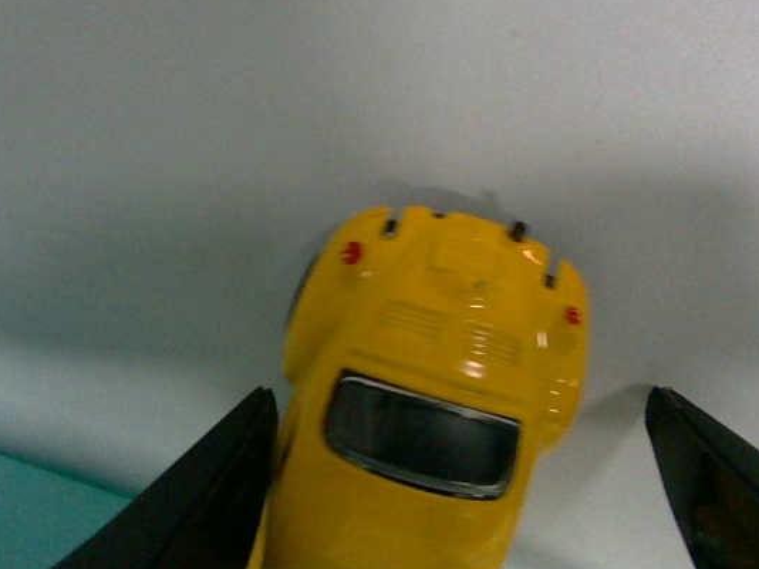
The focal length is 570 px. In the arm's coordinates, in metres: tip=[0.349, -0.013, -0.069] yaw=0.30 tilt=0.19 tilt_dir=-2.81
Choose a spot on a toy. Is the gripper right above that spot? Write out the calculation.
Toy: pixel (435, 357)
Spot straight below the gripper: (451, 392)
Offset right in the picture ~ -0.002 m
Offset up in the picture ~ 0.021 m
Picture right, in the arm's axes = (cos(yaw), sin(yaw)) = (cos(0.30), sin(0.30)) = (0.955, 0.296)
Picture up, in the arm's axes = (-sin(yaw), cos(yaw)) = (-0.296, 0.955)
Move = offset right * picture right + offset up * picture up = -0.002 * (0.955, 0.296) + 0.021 * (-0.296, 0.955) = (-0.008, 0.019) m
Target = tip + move = (0.349, -0.013) + (-0.008, 0.019) = (0.341, 0.006) m
Distance to move = sqrt((-0.008)**2 + 0.019**2) = 0.021 m
Lined up (within 0.02 m)? 0.021 >= 0.02, so no
